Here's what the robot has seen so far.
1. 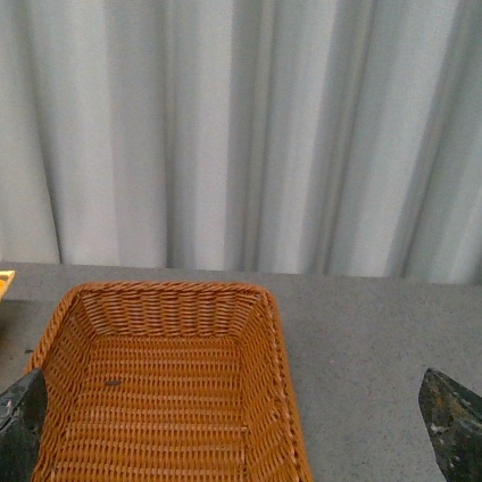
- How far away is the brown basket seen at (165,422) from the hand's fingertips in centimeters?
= 35.0
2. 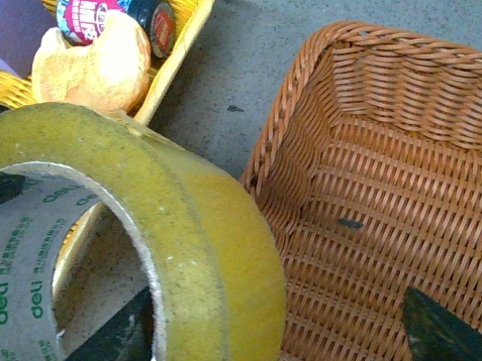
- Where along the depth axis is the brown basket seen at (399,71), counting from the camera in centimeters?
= 26.5
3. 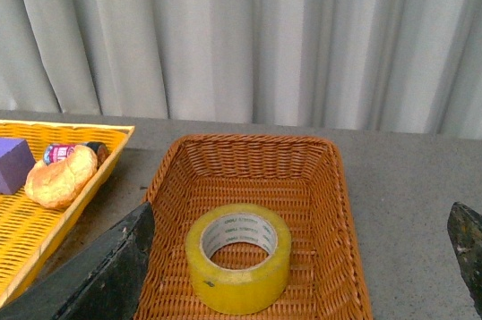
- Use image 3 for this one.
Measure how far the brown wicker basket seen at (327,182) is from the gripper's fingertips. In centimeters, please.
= 38.7
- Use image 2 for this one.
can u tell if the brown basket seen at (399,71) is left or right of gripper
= right
